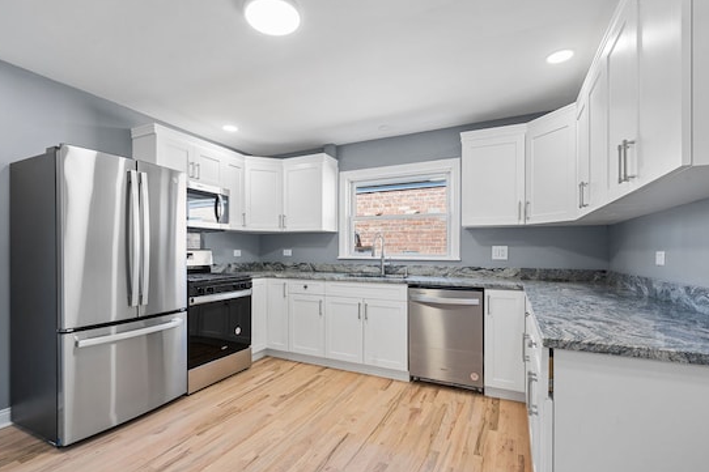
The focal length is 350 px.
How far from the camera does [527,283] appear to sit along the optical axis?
3010mm

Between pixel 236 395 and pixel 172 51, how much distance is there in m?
2.57

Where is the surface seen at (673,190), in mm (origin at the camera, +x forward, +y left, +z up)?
(1414, -1224, 172)

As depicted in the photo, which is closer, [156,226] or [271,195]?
[156,226]

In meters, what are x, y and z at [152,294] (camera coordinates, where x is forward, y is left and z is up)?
(2.42, 1.48, -0.43)

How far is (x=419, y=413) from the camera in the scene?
8.21 ft

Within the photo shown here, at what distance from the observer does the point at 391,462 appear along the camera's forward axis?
1.91 m

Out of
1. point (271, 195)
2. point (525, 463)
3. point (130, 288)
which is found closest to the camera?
point (525, 463)

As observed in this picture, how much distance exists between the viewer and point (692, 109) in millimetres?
986

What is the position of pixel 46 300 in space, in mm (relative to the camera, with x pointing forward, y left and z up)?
(2025, 1919, -400)

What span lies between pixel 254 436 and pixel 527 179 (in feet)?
9.59

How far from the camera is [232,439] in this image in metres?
2.08

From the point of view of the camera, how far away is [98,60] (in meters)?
2.33

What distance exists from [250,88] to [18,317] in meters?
2.31

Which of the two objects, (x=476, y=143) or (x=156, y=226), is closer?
(x=156, y=226)

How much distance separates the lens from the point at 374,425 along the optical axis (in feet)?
7.60

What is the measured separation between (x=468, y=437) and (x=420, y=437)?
0.31 metres

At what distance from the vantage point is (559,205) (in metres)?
2.84

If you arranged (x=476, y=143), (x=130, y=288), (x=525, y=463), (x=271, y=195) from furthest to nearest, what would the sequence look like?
1. (x=271, y=195)
2. (x=476, y=143)
3. (x=130, y=288)
4. (x=525, y=463)

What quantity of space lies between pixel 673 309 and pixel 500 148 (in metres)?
1.86

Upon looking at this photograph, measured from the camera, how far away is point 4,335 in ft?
7.24

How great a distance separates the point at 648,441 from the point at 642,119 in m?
1.06

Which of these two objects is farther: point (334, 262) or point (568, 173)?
point (334, 262)
